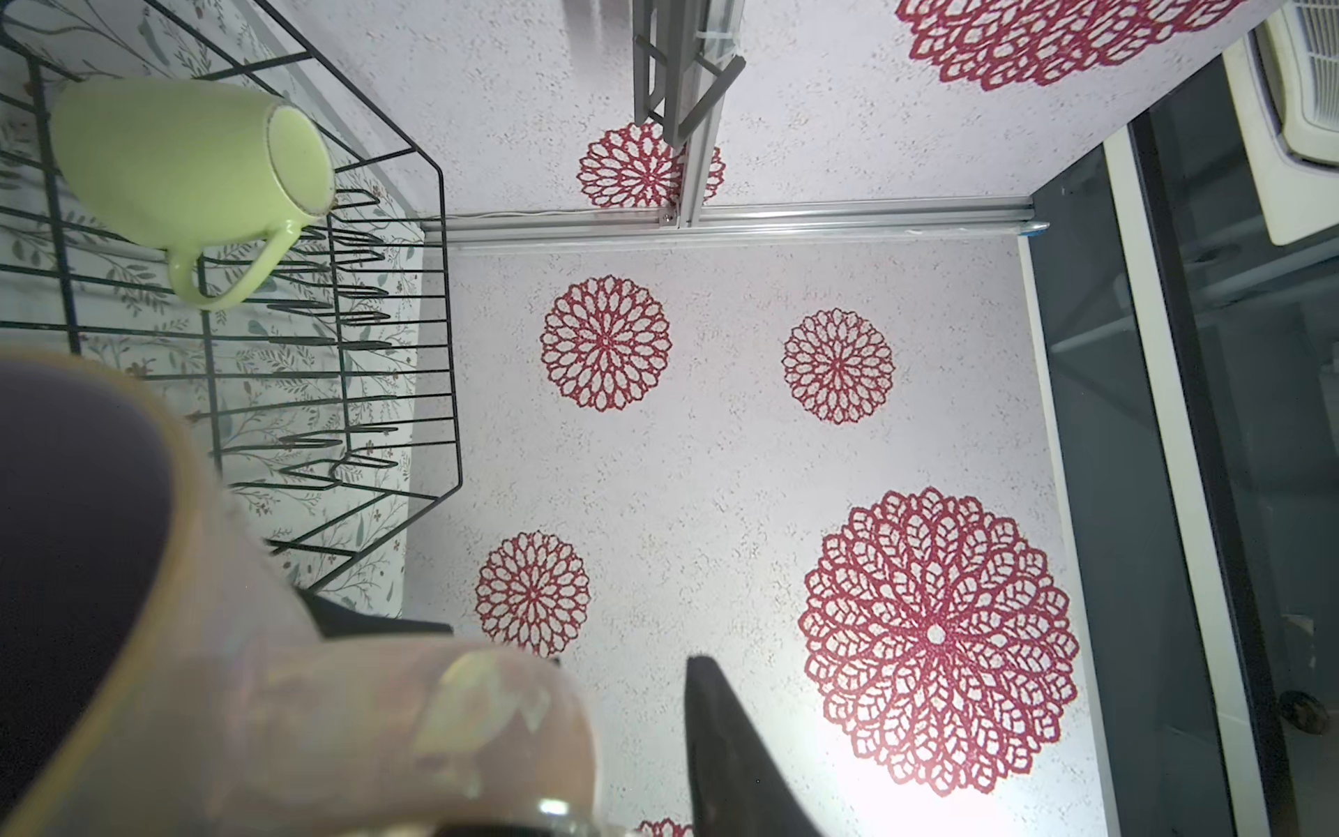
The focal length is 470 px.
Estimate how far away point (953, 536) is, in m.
0.674
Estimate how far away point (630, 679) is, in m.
0.667
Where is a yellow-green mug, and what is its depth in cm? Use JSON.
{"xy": [197, 164], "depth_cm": 25.1}
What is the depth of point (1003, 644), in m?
0.649
